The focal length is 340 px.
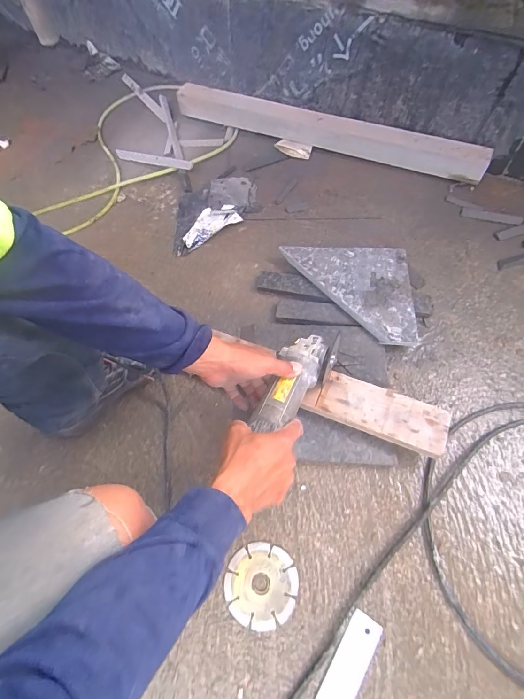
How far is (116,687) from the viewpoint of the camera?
0.23 meters

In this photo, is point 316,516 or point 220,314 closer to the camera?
point 316,516

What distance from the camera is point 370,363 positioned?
64.7 cm

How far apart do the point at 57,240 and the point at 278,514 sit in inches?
19.14

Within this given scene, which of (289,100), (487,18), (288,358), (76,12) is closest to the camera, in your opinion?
(288,358)

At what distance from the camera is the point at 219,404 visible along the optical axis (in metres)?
0.64

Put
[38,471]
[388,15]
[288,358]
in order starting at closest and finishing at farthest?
[288,358] → [38,471] → [388,15]

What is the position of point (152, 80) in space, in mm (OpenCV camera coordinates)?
(-375, -922, 1183)

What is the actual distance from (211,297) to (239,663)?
61.4 cm

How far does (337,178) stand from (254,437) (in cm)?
75.9

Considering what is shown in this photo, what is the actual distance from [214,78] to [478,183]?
0.83m

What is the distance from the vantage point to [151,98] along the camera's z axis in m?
1.10

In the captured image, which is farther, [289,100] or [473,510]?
[289,100]

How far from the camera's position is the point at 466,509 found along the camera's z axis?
54.5 cm

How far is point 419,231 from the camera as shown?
81.1 cm

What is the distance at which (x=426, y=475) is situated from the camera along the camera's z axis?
57.3 cm

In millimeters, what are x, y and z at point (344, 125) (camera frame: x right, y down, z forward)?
(215, -584, 900)

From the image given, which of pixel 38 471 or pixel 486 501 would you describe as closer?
pixel 486 501

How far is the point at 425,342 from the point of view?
0.68 metres

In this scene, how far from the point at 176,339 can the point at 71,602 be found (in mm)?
254

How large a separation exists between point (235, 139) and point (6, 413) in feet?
2.95

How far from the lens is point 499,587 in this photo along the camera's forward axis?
0.49 metres

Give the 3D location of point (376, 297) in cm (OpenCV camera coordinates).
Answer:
(23.0, -10.5, 69.3)
